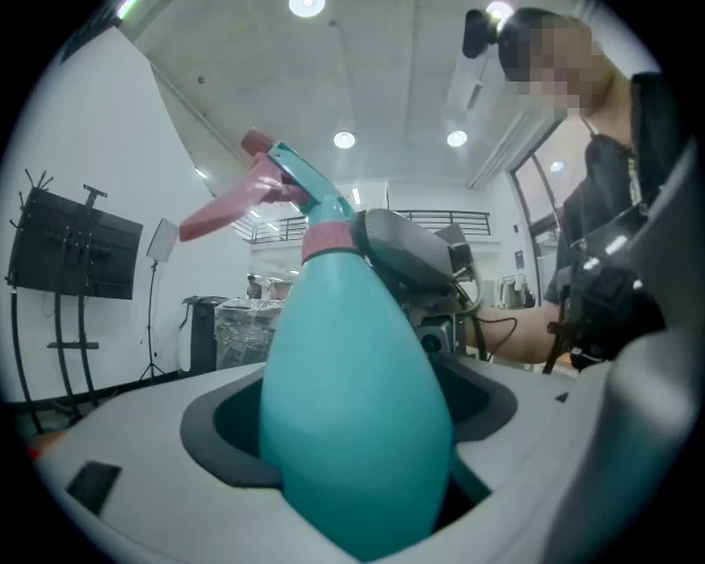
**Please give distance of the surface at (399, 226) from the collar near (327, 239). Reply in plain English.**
Straight-line distance, the surface at (399, 226) to the collar near (327, 239): 1.5 in.

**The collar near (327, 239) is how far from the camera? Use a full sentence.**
The collar near (327, 239) appears at a camera distance of 3.0 in.

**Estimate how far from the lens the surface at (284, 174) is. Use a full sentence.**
The estimated depth of the surface at (284, 174) from the camera is 4.3 in.

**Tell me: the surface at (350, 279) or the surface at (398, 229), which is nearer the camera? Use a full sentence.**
Between the surface at (350, 279) and the surface at (398, 229), the one more in the foreground is the surface at (350, 279).

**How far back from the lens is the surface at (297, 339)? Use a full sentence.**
Seen from the camera, the surface at (297, 339) lies at a depth of 2.0 in.

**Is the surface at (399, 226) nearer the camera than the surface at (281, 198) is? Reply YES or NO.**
YES

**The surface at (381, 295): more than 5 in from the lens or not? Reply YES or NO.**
NO

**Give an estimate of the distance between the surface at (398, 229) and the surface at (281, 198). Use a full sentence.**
The segment joining the surface at (398, 229) and the surface at (281, 198) has a length of 3.4 in.

